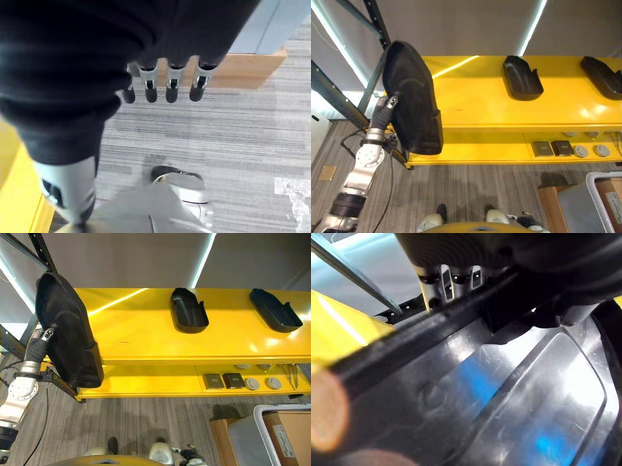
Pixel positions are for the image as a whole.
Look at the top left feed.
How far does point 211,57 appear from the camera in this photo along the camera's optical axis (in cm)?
8.6

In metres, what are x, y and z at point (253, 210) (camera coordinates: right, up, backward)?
(0.364, -0.297, -0.529)

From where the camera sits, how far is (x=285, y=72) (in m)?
0.705

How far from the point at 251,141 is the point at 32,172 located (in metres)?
0.760

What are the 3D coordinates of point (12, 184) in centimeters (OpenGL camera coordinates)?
(-37.8, -16.9, -42.5)

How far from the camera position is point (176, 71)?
122 millimetres

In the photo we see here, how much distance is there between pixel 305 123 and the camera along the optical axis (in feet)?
2.009

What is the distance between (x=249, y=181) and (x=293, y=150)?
0.215 m

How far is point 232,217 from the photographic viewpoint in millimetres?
528

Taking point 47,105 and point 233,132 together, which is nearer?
point 47,105

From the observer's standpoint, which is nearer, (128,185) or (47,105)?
(47,105)

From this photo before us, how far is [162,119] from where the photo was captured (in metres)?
0.686

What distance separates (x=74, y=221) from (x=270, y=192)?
696 millimetres

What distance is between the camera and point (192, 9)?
50mm

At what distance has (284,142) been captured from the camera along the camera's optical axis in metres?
0.597

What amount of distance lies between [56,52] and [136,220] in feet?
0.379

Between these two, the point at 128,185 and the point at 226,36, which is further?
the point at 128,185

